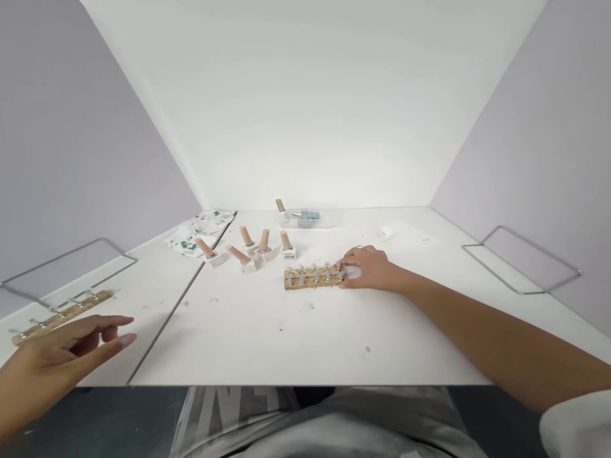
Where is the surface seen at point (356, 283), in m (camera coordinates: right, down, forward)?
(0.084, 0.119, 0.333)

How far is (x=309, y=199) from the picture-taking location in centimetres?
59.3

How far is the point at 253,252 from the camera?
0.424 meters

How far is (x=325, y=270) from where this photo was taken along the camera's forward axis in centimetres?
36.4

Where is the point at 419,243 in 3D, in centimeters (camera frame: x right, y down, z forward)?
(25.5, 4.5, 44.8)

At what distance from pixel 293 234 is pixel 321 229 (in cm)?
7.2

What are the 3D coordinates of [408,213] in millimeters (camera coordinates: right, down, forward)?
(289, -56, 565)

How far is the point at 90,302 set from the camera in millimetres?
340

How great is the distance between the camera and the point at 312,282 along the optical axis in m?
0.358

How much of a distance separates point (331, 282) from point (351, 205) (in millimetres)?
340

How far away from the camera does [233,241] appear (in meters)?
0.489

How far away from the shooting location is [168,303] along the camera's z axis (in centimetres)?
34.0

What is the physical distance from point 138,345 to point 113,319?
84 millimetres

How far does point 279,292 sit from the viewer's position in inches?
13.86

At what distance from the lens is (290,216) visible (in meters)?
0.571

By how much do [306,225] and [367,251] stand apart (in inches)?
7.03
